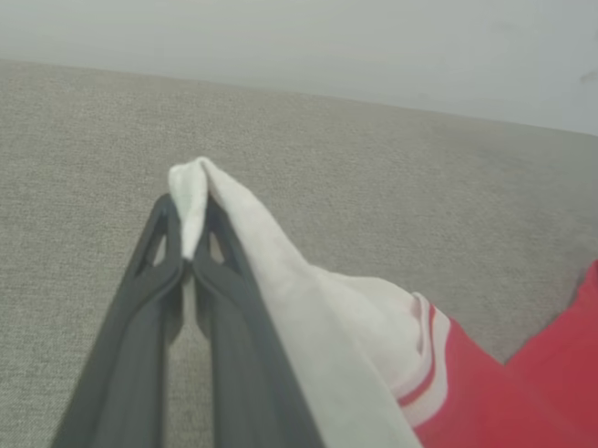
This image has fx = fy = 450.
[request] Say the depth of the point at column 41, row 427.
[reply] 0.181 m
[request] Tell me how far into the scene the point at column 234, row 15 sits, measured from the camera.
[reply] 0.583 m
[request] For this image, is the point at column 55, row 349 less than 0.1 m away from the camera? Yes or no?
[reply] No
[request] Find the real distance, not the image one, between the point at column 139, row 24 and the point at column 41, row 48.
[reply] 0.143 m
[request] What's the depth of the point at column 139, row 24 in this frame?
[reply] 0.558 m
